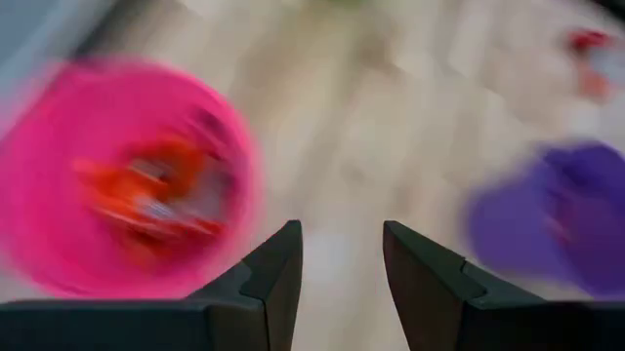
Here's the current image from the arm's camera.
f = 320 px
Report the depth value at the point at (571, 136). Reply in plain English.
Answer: The point at (571, 136) sits about 44.5 cm away.
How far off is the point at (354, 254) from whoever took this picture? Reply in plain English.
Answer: Around 32.7 cm.
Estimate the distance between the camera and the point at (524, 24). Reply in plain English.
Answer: Depth: 47.5 cm.
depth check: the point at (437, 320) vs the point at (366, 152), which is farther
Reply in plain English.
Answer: The point at (366, 152), by depth.
